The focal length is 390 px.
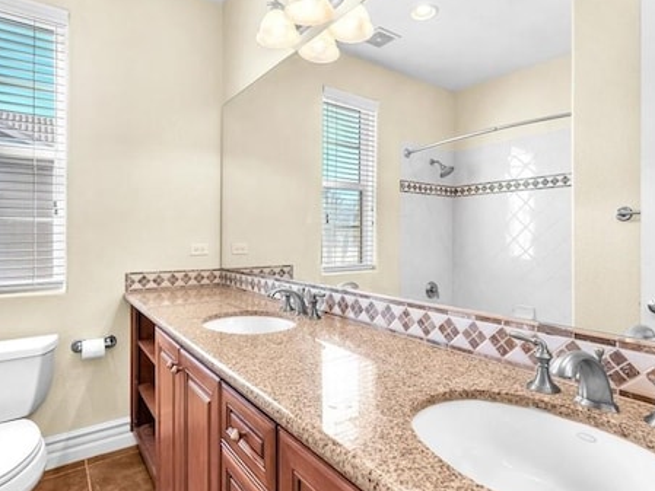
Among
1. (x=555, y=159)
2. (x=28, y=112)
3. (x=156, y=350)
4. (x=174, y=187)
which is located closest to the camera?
(x=555, y=159)

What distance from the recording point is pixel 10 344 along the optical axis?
1747 millimetres

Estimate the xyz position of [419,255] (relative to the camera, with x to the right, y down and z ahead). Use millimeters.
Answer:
(297, 34, 1280)

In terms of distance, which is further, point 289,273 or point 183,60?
point 183,60

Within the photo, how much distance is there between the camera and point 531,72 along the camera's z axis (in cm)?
97

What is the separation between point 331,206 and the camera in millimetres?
1724

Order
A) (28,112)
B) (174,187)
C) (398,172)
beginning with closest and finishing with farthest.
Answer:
(398,172) < (28,112) < (174,187)

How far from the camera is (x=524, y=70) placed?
3.22 ft

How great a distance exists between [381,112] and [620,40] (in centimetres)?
74

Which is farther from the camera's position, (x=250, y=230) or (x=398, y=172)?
(x=250, y=230)

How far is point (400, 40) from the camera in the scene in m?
1.34

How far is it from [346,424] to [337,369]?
301 millimetres

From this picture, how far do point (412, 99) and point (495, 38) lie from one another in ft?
1.00

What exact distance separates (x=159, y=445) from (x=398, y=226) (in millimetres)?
1259

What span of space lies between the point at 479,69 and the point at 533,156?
1.01 feet

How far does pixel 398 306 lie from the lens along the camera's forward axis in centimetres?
132

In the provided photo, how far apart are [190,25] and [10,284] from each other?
69.1 inches

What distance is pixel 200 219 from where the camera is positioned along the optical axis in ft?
7.99

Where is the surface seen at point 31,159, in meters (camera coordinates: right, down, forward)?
(-1.46, -0.42, 1.95)

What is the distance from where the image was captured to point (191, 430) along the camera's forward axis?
3.98 feet

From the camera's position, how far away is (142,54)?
2246mm

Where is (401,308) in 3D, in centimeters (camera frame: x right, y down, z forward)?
(25, 21, 131)

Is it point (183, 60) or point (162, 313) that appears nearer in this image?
point (162, 313)
